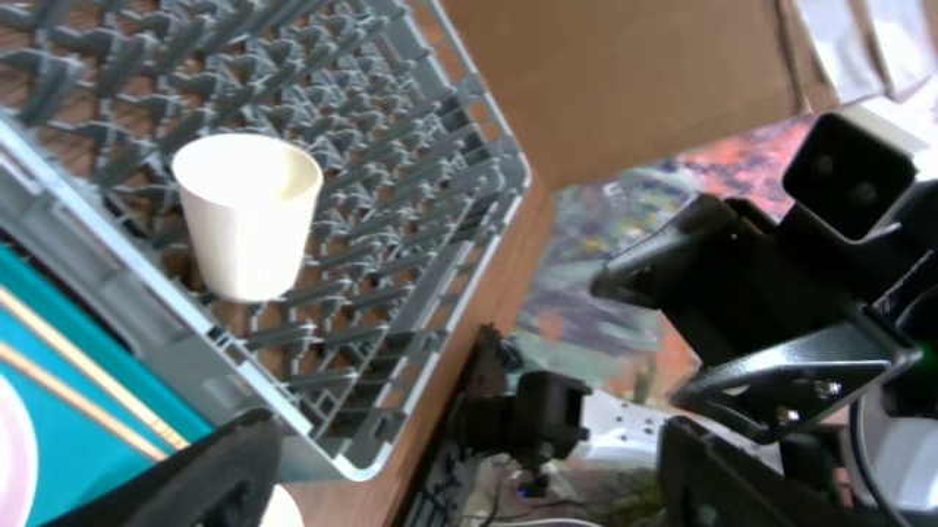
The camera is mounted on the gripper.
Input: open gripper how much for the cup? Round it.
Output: About 7 centimetres
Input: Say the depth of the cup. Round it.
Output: About 26 centimetres
